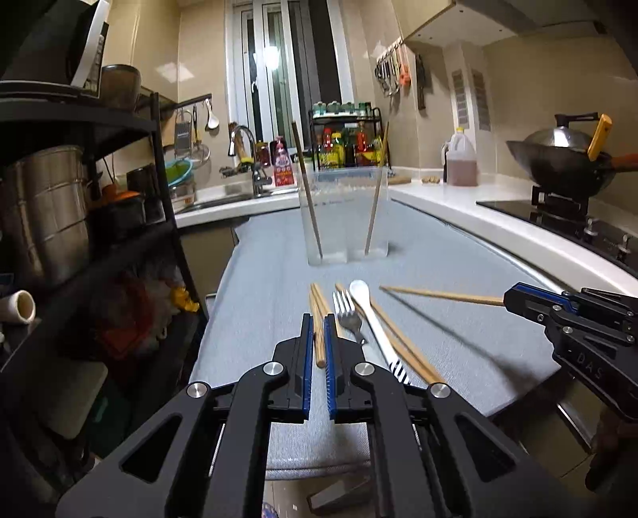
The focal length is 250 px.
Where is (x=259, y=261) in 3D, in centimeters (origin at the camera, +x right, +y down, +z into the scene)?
(-11.5, 0.3, 46.0)

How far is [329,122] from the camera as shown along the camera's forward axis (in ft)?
3.901

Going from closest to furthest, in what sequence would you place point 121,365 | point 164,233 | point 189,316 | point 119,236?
point 121,365 < point 119,236 < point 164,233 < point 189,316

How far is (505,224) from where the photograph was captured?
36.1 centimetres

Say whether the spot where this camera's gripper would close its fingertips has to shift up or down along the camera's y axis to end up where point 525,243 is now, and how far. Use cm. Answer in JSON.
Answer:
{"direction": "up", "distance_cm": 6.1}

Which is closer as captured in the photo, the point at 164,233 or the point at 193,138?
the point at 164,233

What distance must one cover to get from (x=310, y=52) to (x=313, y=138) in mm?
654

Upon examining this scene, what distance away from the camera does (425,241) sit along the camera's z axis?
46.0 centimetres

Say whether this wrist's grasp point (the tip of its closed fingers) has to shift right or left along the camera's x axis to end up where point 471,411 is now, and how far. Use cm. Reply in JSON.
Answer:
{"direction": "right", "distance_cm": 4.1}

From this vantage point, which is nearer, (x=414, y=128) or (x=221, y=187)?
(x=414, y=128)

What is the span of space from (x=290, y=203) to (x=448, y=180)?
2.125 feet

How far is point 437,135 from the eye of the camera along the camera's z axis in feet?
3.008

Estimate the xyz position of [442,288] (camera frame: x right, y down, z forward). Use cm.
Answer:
(16.7, 3.9, 30.3)

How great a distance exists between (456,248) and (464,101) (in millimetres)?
867

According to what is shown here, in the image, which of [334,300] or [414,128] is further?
[414,128]

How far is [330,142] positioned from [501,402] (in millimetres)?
1297

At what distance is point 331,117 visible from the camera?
1149 mm

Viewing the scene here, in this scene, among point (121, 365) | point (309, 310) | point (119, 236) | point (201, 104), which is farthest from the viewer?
point (201, 104)

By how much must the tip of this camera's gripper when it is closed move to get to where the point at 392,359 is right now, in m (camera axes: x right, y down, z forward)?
(0.065, 0.054, 0.068)

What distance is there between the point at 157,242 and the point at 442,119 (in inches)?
49.24

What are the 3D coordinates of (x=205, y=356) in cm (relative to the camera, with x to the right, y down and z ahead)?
(-12.2, 10.4, 22.7)

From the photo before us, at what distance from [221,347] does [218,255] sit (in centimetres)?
71.2

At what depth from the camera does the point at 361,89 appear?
1.217m

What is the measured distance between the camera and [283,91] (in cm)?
125.5

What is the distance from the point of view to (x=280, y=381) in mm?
67

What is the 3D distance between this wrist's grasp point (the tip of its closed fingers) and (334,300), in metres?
0.181

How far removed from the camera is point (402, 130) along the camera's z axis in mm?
1035
